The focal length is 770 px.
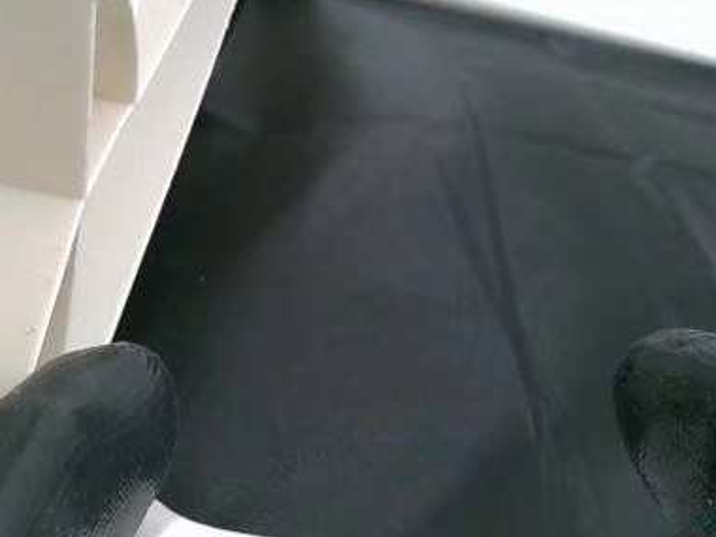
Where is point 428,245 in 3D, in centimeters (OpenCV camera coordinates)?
(2.5, -0.8, 27.1)

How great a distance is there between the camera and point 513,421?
21.0 cm

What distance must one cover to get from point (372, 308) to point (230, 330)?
4.6 centimetres

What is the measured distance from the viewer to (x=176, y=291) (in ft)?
0.737

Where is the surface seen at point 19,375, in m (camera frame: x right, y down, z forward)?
(-0.038, 0.012, 0.085)

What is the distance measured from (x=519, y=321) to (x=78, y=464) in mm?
197

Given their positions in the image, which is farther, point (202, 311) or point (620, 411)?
point (202, 311)

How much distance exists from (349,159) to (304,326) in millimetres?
105

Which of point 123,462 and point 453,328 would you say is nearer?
point 123,462

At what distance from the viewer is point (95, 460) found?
7.0cm

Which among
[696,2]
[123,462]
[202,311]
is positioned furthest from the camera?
[696,2]

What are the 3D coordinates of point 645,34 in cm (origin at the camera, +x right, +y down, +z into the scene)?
(19.6, -15.9, 53.8)

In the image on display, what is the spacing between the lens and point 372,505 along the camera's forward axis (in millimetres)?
177

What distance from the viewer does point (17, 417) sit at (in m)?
0.067

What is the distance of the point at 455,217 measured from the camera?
290 mm

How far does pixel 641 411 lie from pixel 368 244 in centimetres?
17.4

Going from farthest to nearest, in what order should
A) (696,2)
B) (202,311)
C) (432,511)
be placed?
(696,2) → (202,311) → (432,511)

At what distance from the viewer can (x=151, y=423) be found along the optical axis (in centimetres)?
8.2

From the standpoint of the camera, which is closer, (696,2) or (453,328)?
(453,328)

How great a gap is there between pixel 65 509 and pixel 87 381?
0.014 meters

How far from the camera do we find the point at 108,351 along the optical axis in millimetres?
82

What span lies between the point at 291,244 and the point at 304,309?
3.3 cm

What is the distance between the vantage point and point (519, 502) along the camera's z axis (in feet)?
0.615
